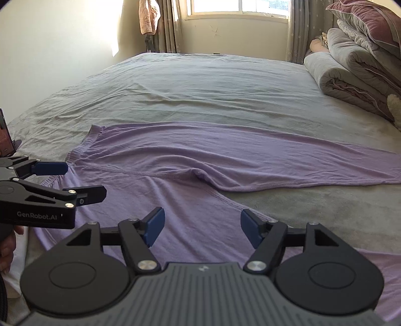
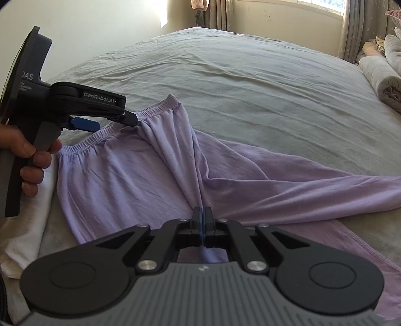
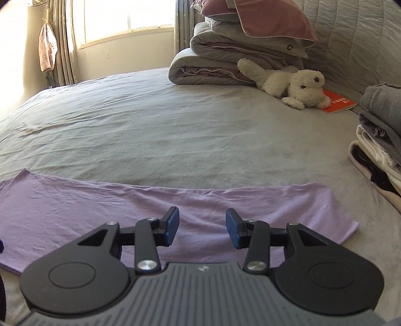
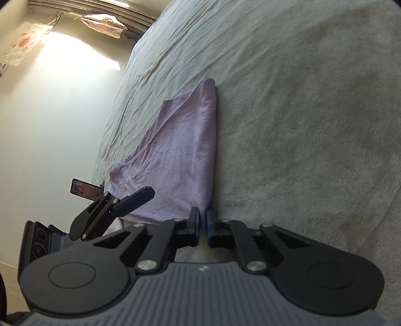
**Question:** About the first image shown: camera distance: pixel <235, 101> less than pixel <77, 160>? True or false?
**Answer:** False

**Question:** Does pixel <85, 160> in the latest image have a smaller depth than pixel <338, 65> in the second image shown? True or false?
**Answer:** False

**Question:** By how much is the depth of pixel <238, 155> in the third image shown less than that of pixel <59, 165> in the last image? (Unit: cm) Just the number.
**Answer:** 115.2

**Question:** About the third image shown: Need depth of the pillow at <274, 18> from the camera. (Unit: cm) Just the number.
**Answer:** 44.9

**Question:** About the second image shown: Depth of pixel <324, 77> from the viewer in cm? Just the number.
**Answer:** 47.5

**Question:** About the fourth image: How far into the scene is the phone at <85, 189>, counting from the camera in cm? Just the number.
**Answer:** 70.4

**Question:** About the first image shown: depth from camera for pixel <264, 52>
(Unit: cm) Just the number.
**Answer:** 195.5

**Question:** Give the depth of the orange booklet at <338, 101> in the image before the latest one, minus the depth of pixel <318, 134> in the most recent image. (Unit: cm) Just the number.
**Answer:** 38.9

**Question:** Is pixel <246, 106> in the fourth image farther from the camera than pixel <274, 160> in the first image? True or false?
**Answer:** False

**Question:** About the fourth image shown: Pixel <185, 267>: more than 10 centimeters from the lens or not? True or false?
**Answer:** False

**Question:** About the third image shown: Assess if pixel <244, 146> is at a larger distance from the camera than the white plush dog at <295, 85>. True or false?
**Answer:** False

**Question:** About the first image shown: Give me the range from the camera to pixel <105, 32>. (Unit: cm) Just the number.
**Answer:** 150.2

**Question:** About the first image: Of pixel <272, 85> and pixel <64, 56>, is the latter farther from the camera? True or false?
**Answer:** True

